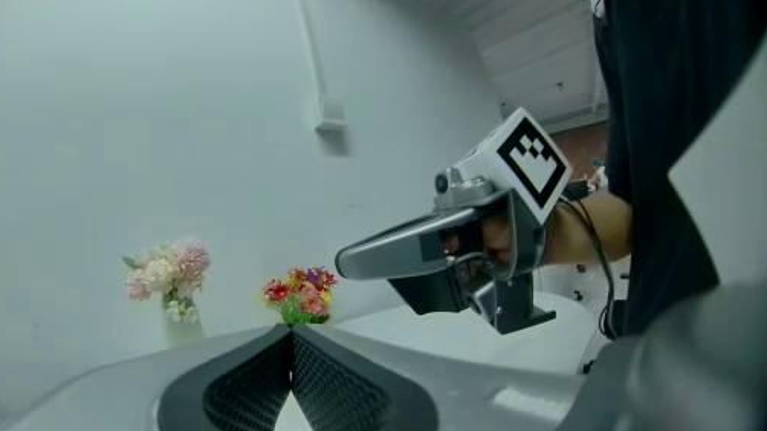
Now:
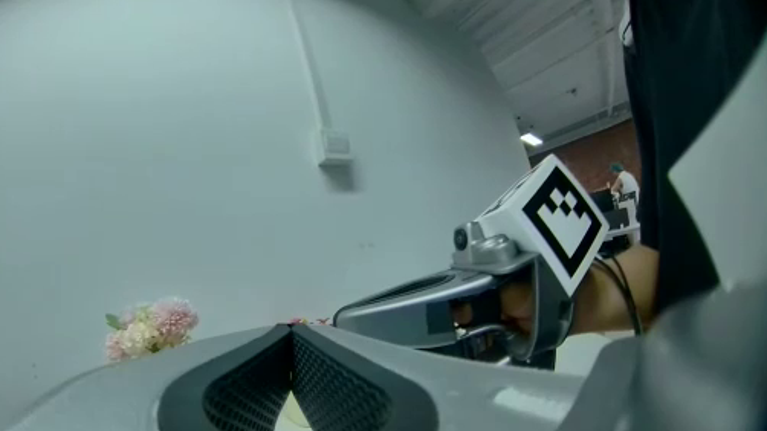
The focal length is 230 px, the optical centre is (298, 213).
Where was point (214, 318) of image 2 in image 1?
[219, 267]
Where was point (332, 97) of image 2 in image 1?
[329, 67]
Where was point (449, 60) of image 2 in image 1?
[441, 42]
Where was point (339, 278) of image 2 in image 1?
[333, 234]
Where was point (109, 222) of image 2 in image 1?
[116, 175]
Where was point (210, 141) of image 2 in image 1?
[215, 100]
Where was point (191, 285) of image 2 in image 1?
[198, 235]
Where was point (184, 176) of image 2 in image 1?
[190, 132]
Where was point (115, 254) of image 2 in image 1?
[122, 206]
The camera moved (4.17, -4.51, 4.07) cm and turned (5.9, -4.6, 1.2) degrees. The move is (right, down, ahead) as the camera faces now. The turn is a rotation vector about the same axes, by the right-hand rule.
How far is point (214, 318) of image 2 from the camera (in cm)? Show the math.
Match in image 1: (219, 267)
Lens distortion: too large to triangulate
Depth by eye ≈ 42.9 cm
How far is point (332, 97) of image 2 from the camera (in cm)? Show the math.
Match in image 1: (329, 67)
Lens distortion: too large to triangulate
Depth by eye ≈ 66.9 cm
